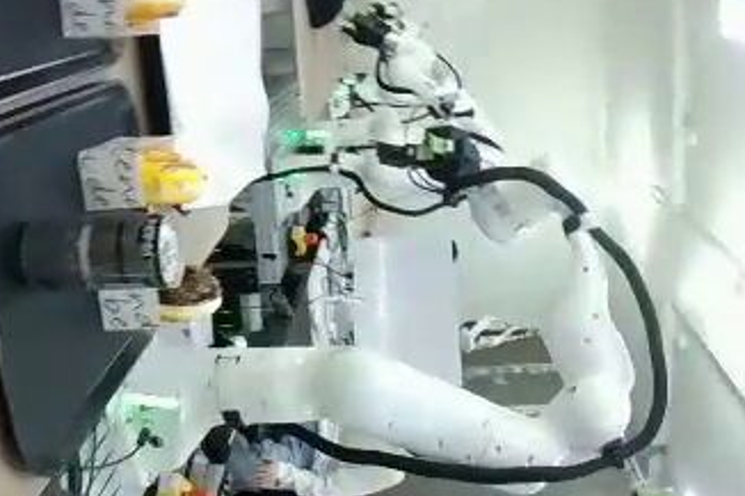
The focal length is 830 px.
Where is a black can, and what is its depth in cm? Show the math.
Pixel: (101, 250)
Edges: (18, 252), (178, 247)
Size in pixels = √((178 − 18)² + (252 − 247)²) = 160 px
True size ≈ 11.3 cm
Distance = focal length × true size ÷ size in pixels = 830 × 11.3 ÷ 160 = 58.6 cm
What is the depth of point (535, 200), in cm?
118.5
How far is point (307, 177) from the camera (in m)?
2.78
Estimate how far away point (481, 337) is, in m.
3.79
